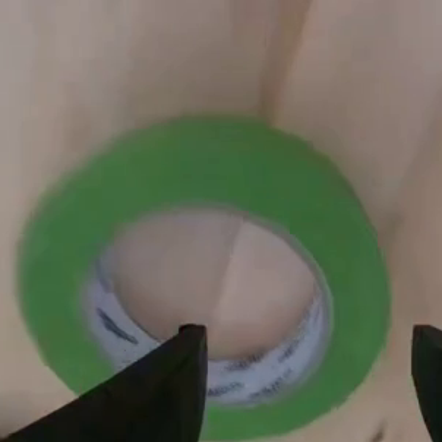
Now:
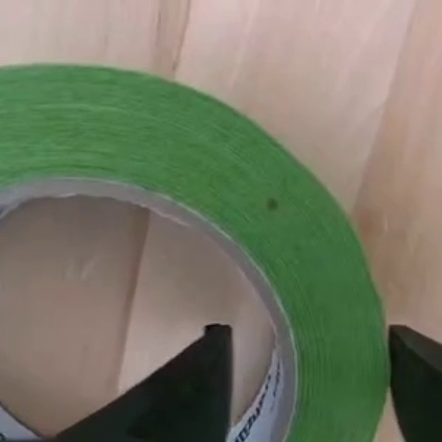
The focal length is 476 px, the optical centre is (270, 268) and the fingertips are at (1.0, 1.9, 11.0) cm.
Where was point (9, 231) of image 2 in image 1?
[148, 224]
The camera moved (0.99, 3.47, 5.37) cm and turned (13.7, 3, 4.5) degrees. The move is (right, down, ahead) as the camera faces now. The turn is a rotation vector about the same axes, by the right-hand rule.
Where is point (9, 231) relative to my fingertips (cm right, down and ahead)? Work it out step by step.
Same point in image 1: (148, 224)
Lens distortion: small
With the camera's turn undone = (148, 224) rotated by (-13.7, -3, -4.5) degrees = (121, 350)
Shift in y = 350 - 231 = 119 px
Pixels from centre = 350 - 268 = 82 px
Depth = (focal length * move down - pixels from centre * move ahead) / shift = (476 * 3.47 - 82 * 5.37) / 119 = (1651.72 - 440.34) / 119 = 1211.38 / 119 = 10.2 cm
Right of the camera = (x - centre x) * depth / focal length = (9 - 270) * 10.2 / 476 = -5.6 cm
Down from the camera = (y - centre y) * depth / focal length = (231 - 268) * 10.2 / 476 = -0.8 cm
From the fingertips = (right, down, depth) - fingertips = (-5.6, -0.8, 10.2) - (1.0, 1.9, 11.0) = (-6.6, -2.7, -0.8) cm
Between the fingers? no
